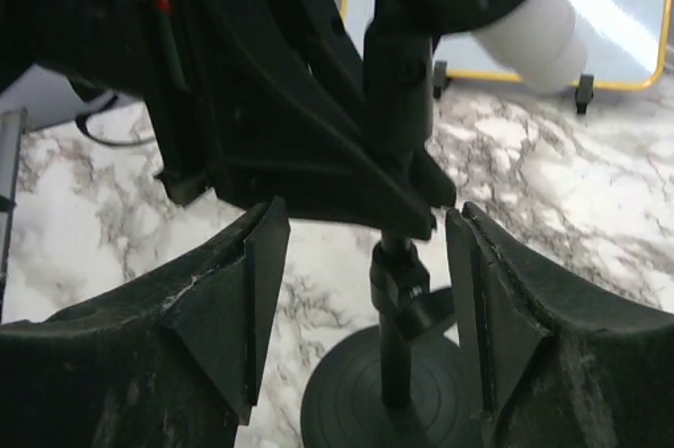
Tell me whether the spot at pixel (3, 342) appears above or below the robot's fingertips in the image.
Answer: below
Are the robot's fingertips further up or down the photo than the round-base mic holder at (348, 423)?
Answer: up
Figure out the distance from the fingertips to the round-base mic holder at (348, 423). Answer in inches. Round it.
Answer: 8
